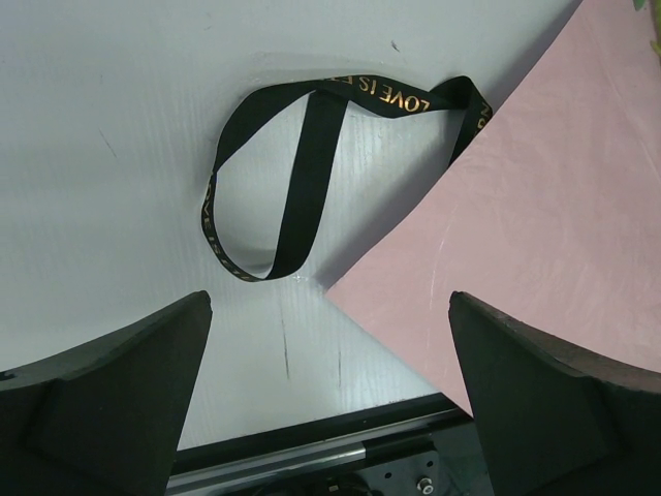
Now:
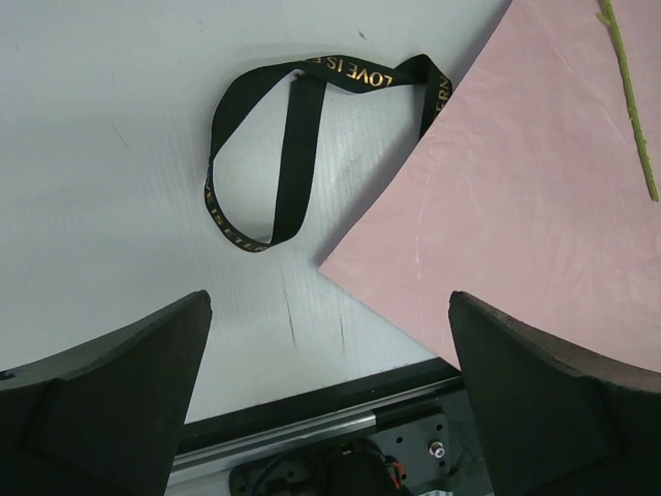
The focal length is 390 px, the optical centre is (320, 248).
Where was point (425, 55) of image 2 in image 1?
[466, 77]
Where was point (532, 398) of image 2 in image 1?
on the gripper
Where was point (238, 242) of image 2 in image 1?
[234, 273]
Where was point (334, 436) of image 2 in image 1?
[321, 468]
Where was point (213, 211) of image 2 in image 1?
[210, 238]
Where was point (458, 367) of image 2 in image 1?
[455, 402]
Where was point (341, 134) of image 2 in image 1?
[360, 156]
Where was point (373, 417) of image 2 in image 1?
[363, 451]
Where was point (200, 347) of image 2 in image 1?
on the gripper
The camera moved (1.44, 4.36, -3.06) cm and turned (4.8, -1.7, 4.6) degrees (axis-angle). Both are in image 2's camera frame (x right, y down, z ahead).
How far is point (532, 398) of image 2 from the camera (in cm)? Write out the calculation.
Match in image 1: it moves with the camera, so can't triangulate
Estimated depth ~ 8.2 cm
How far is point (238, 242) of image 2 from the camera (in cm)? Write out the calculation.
Match in image 1: (234, 273)
Lens distortion: small
With the camera's turn undone = (234, 273) rotated by (-4.8, 1.7, -4.6) degrees = (249, 312)
Parallax in y = 312 - 242 = 70 px
Pixels from centre = 312 - 248 = 64 px
Depth = (focal length * move down - pixels from centre * move ahead) / parallax = (390 * 4.36 - 64 * (-3.06)) / 70 = (1700.4 - (-195.84)) / 70 = 1896.24 / 70 = 27.1 cm
